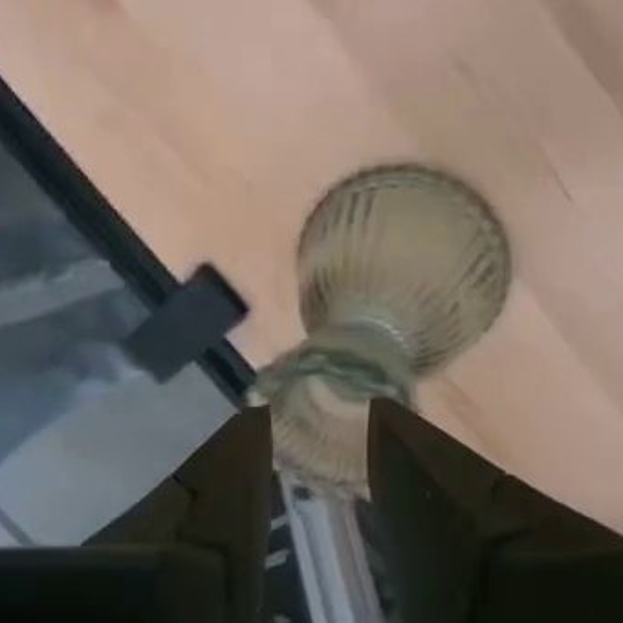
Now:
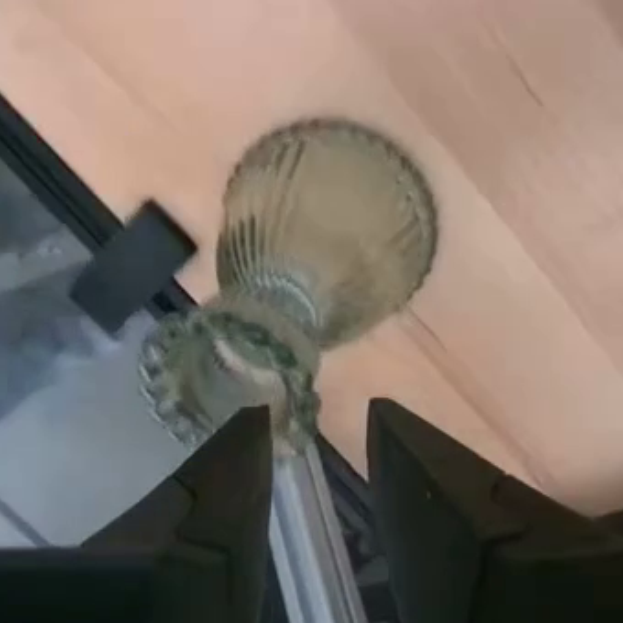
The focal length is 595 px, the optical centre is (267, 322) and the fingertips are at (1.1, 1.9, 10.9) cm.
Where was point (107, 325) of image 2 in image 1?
[155, 370]
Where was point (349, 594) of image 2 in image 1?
[374, 617]
